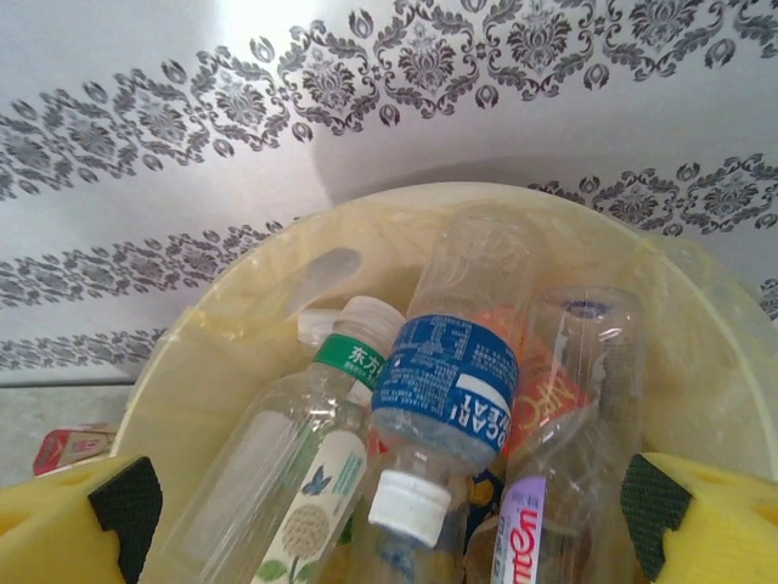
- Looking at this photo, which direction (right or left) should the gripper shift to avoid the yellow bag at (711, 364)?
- Left
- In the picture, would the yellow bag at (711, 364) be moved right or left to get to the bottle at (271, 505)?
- Left
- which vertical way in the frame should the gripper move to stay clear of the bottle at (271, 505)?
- Up
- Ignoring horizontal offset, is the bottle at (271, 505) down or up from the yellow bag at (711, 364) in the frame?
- Down
